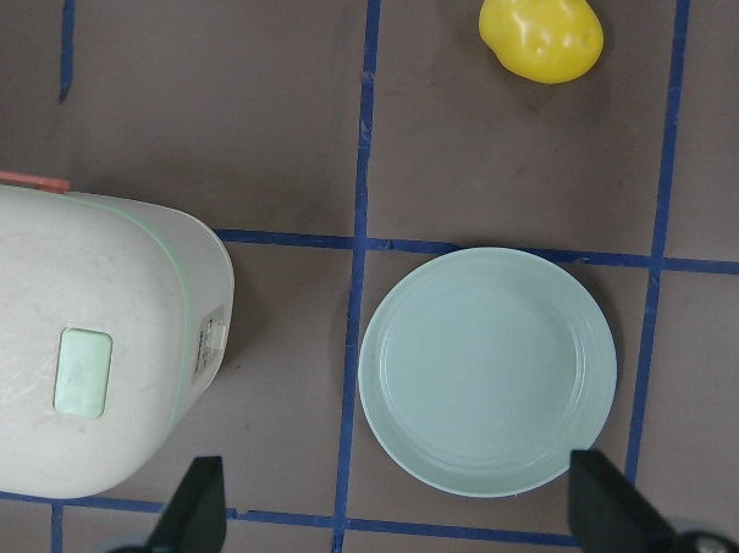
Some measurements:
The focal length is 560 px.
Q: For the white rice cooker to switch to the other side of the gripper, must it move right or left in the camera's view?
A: right
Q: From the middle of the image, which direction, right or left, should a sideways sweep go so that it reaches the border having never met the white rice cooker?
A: right
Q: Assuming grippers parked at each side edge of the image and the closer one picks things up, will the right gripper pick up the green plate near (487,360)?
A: yes
